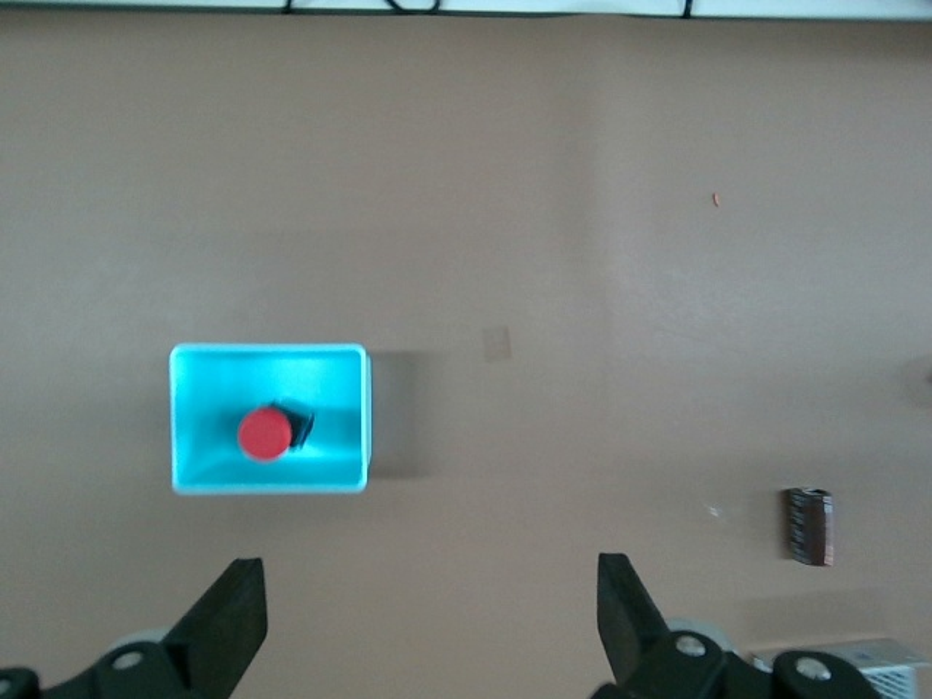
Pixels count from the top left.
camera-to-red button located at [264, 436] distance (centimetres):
40.7
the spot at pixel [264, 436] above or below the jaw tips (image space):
above
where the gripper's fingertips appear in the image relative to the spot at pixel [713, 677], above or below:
above
